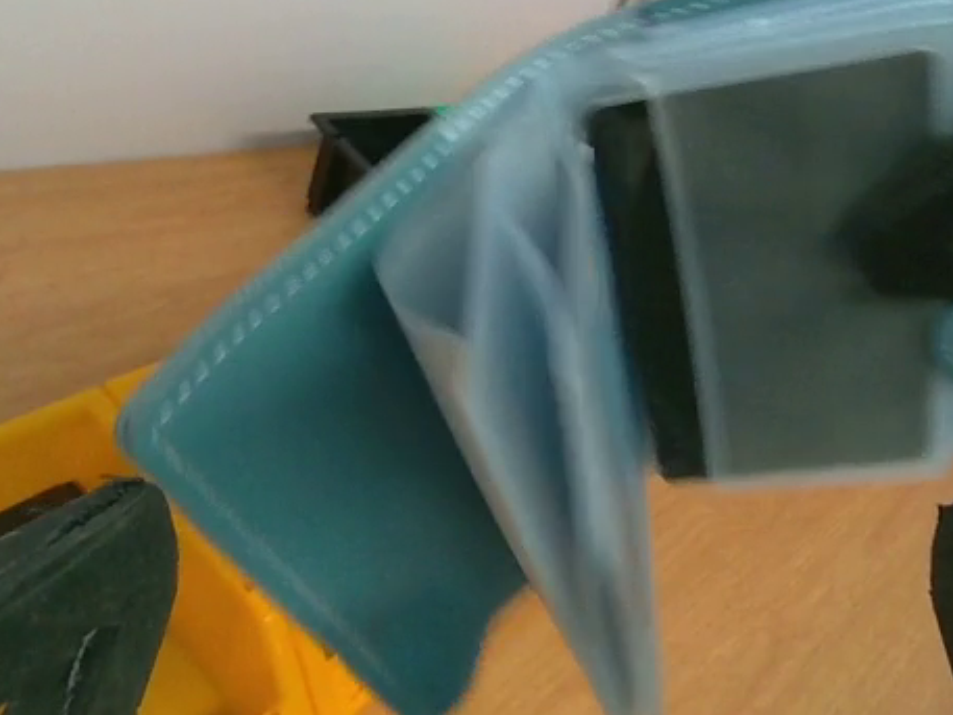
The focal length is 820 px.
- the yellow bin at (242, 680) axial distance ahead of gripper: 15.0 cm
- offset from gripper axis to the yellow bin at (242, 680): 13.0 cm left, 23.9 cm down
